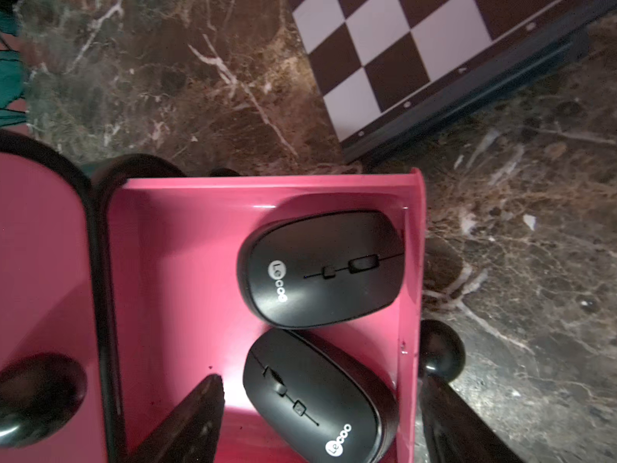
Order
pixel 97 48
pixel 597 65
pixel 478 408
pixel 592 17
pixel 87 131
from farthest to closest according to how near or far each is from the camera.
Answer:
pixel 87 131
pixel 97 48
pixel 478 408
pixel 597 65
pixel 592 17

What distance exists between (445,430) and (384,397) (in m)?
0.079

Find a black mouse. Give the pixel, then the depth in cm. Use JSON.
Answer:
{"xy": [315, 405], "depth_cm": 14.1}

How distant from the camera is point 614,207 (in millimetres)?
123

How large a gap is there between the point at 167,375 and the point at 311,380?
11.4 cm

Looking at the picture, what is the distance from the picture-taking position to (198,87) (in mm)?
268

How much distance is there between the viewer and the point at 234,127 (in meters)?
0.247

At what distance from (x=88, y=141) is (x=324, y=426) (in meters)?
0.466

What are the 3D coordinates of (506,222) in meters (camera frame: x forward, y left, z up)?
(0.146, -0.116, 0.004)

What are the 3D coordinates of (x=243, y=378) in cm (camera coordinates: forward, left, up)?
(16.3, 4.0, -8.7)

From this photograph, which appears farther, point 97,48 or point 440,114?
point 97,48

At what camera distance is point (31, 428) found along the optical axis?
3.89 inches

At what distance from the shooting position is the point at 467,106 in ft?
0.490

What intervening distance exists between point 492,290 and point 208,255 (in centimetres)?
18.1

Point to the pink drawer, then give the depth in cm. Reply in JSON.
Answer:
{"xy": [413, 280], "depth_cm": 12.4}

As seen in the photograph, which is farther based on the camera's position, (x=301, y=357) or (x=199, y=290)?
(x=199, y=290)

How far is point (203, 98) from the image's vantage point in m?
0.265

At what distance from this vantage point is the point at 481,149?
151 millimetres

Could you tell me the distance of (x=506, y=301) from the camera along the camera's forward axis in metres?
0.149
